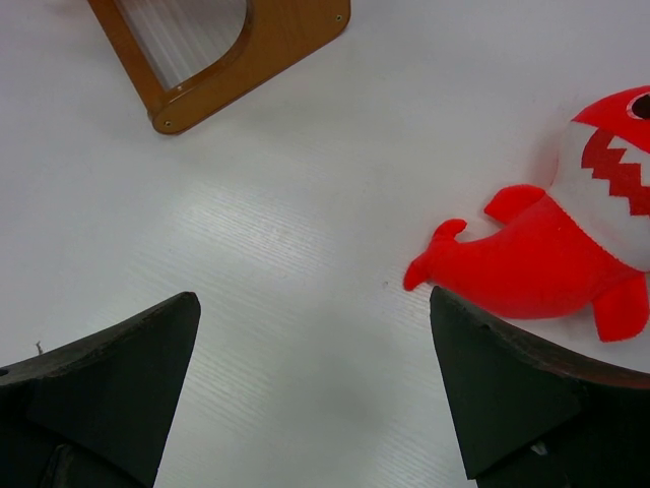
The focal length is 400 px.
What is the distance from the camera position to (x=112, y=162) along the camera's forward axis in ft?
1.161

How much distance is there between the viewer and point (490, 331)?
0.320 feet

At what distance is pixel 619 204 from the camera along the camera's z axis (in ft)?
0.713

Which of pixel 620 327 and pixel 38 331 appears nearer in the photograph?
pixel 620 327

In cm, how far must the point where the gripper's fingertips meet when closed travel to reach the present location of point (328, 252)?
16.8

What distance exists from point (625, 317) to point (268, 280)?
0.242 meters

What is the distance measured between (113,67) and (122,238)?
0.166 metres

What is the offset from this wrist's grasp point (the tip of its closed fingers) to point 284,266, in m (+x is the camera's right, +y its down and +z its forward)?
(-0.028, -0.004, 0.170)

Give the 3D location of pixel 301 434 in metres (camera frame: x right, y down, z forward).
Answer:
(-0.019, 0.138, 0.295)

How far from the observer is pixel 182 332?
13.2cm

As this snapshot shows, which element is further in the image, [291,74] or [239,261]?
[291,74]

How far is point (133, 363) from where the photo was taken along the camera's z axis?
9.9 centimetres

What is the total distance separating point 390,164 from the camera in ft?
1.063

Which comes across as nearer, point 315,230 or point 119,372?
point 119,372

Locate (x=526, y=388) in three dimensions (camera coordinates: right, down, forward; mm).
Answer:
(38, 27, 77)

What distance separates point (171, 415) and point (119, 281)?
0.246 meters

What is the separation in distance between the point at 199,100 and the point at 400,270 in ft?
0.697

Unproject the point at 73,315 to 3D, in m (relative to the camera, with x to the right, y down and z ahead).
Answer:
(-0.212, 0.057, 0.332)

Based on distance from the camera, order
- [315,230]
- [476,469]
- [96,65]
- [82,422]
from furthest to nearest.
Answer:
1. [96,65]
2. [315,230]
3. [476,469]
4. [82,422]

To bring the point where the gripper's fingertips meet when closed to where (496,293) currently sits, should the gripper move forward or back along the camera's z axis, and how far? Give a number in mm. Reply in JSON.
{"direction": "forward", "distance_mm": 111}

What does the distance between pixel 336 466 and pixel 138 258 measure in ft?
0.743

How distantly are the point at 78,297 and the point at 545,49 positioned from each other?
17.30 inches

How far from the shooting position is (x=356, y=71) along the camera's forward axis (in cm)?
34.2

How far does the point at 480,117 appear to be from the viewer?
0.322 meters

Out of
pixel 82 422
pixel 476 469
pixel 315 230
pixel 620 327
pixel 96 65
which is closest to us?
pixel 82 422

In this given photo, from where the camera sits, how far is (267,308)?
0.314 meters

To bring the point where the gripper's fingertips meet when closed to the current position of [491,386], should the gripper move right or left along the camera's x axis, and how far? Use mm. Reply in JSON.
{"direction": "right", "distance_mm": 44}
